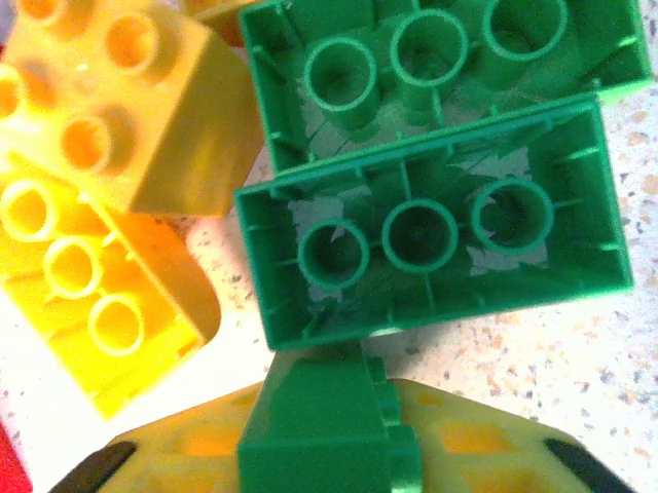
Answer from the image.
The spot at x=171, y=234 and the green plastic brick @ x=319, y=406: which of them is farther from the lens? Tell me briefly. The spot at x=171, y=234, I'd say.
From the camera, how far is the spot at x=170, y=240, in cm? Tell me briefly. It's 9.6 centimeters away.
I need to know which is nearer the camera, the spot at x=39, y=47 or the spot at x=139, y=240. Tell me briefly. It's the spot at x=39, y=47.
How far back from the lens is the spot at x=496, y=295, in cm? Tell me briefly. The depth is 7.6 centimeters.
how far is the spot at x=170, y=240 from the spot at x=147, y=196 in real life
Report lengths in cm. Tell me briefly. Close to 3.2 centimeters.
